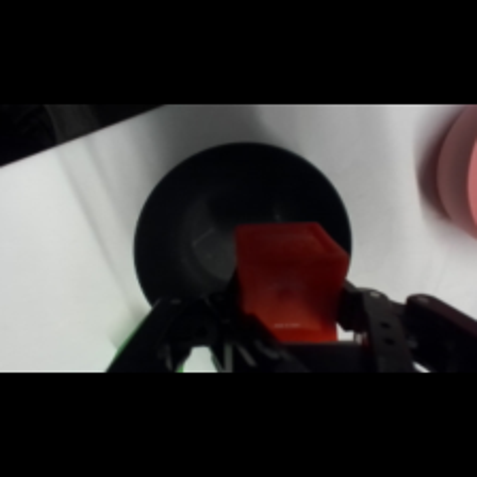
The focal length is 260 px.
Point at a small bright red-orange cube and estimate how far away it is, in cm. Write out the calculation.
Pixel: (288, 280)
Endpoints: (239, 283), (343, 283)
Size in pixels = 343 - 239 = 104 px
Actual size ≈ 5.2 cm
Depth = focal length * actual size / size in pixels = 260 * 5.2 / 104 = 13.0 cm
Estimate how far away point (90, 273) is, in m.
0.264
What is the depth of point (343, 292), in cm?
12.9
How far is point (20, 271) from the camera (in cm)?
25.8
